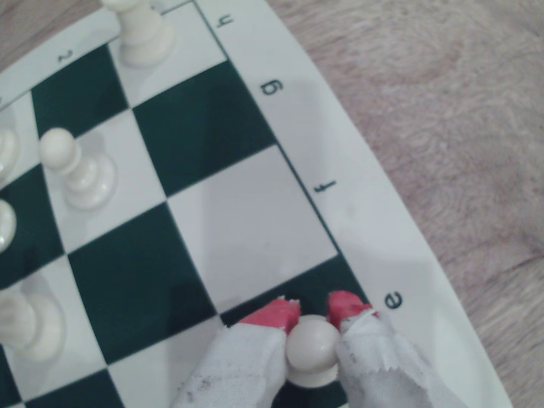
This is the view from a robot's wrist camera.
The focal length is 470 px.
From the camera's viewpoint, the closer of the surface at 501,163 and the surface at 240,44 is the surface at 501,163.
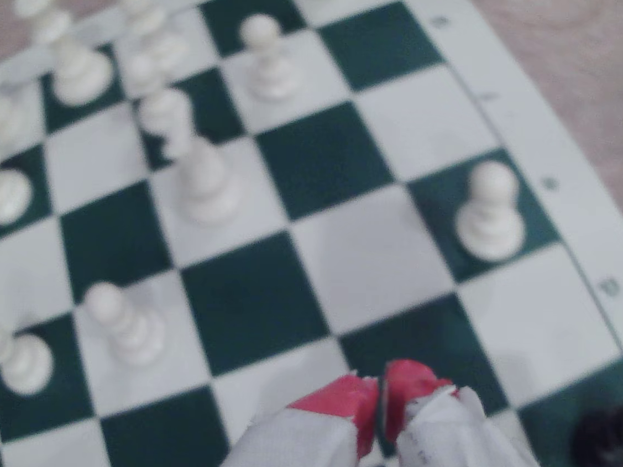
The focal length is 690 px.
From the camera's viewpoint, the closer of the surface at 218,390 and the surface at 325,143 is the surface at 218,390.
